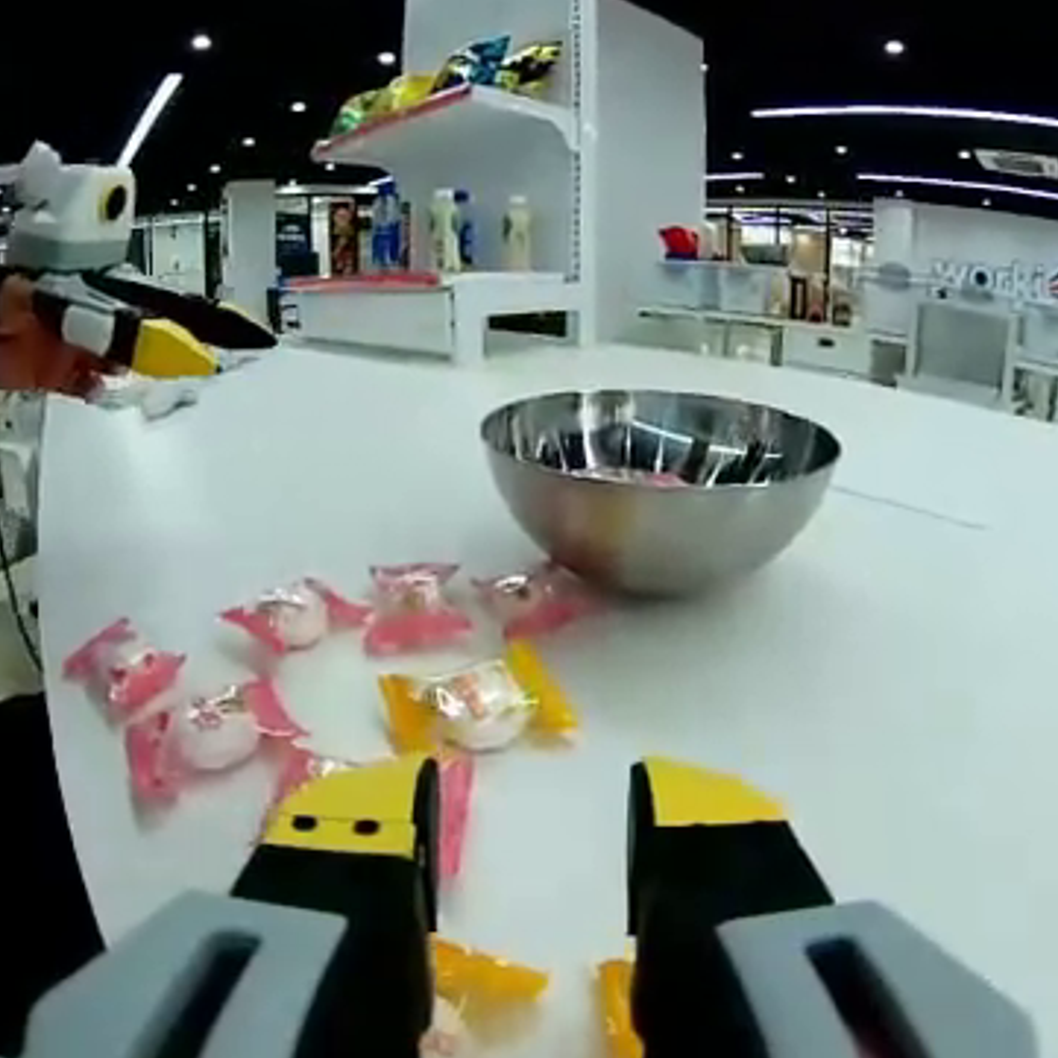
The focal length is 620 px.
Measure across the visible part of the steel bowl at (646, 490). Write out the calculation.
Physical size ~ 15.6 cm
Edge pixels: (502, 492), (825, 492)
Size in pixels = 825 - 502 = 323 px
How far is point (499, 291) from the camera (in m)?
1.157
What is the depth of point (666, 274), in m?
2.884
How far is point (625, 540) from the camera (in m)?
0.271
